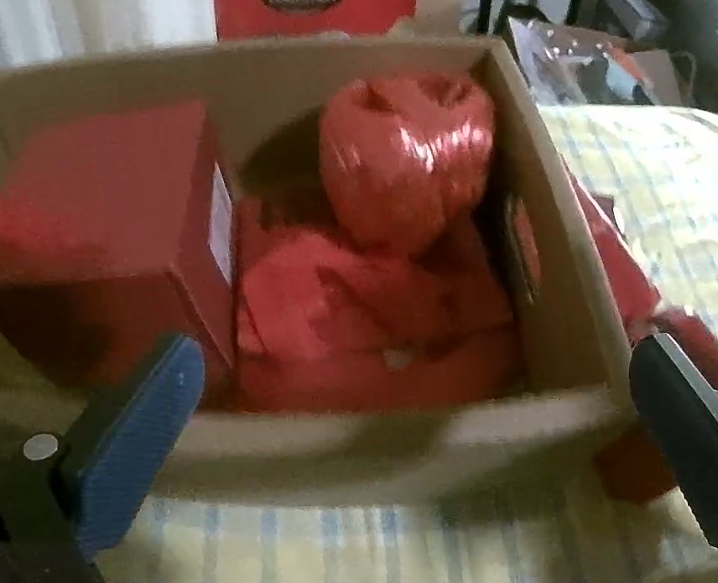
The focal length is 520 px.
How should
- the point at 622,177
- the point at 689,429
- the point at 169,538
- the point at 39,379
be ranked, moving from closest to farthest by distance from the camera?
1. the point at 689,429
2. the point at 169,538
3. the point at 39,379
4. the point at 622,177

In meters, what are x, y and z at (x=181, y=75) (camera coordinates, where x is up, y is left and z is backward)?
(0.130, 0.115, -0.292)

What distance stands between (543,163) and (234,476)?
18.8cm

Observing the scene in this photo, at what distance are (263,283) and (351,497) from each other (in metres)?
0.12

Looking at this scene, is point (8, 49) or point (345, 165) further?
point (8, 49)

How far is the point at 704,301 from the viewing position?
310mm

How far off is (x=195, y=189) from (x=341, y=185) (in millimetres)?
75

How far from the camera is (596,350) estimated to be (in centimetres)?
17.3

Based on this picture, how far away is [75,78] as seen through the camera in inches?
11.32

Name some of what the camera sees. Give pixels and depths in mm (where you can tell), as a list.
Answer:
- red carton (101, 228): 209 mm
- cardboard box (335, 437): 155 mm
- red string ball (410, 169)

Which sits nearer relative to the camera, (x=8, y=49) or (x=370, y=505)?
(x=370, y=505)

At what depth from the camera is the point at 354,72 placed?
295mm

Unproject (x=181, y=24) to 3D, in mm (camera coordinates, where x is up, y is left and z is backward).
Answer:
(259, 188, -452)

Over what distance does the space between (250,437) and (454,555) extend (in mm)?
136

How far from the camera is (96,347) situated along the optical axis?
9.33 inches

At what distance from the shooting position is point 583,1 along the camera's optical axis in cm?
100.8

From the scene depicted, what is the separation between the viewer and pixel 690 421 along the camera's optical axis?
7.9 cm

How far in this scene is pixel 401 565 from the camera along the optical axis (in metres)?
0.23
